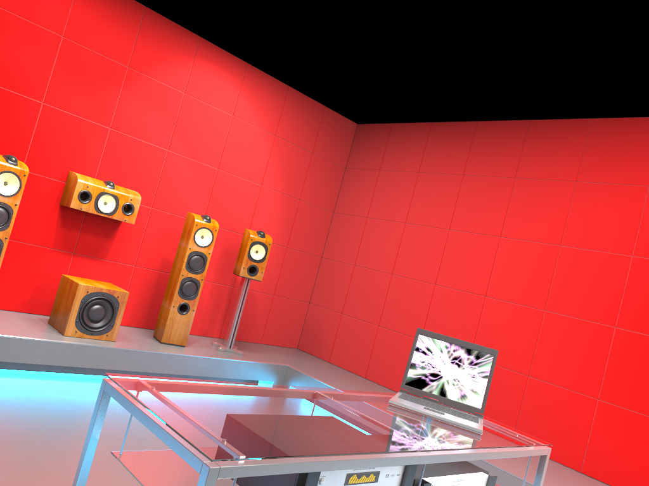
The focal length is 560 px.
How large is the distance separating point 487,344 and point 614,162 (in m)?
1.64

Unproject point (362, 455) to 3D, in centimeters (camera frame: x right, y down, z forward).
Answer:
(10, 54, 142)

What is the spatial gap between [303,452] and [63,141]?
3615mm

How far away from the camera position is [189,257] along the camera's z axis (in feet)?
14.3

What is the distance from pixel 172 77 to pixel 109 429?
2.86 meters

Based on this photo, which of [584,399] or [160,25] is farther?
[160,25]

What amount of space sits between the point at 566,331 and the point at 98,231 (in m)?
3.59

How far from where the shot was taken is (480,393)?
223 cm

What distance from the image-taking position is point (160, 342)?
4337 millimetres

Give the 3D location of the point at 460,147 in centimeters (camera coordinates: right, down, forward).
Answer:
(122, -86, 505)

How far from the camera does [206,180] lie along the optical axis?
4952mm

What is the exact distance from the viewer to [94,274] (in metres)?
4.41

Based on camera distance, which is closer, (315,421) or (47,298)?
(315,421)

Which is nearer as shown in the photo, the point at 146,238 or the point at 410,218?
the point at 146,238

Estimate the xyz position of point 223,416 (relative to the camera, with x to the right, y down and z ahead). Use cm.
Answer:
(-25, 43, 139)

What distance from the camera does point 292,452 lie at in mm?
1253

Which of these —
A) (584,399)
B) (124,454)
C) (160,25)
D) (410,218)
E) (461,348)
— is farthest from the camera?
(410,218)

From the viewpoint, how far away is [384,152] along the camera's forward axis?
570 centimetres

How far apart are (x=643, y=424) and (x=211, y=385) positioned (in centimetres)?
311

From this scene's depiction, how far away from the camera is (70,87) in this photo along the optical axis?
4.10 m

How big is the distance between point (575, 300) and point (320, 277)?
2.66 m

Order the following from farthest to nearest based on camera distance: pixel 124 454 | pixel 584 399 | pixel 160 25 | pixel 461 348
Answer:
1. pixel 160 25
2. pixel 584 399
3. pixel 461 348
4. pixel 124 454

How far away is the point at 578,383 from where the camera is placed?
12.7 feet
